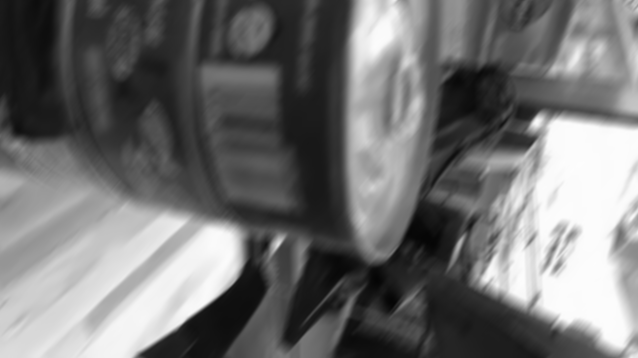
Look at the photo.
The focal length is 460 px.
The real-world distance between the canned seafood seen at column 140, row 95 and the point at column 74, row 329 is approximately 19 inches.
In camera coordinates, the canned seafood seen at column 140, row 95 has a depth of 4 inches.
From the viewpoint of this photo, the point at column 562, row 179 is 167 inches away.
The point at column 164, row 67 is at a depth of 4 inches.
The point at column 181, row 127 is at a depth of 4 inches.
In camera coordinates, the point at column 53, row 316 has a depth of 17 inches.
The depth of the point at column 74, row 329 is 19 inches.
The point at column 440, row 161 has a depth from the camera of 23 inches.
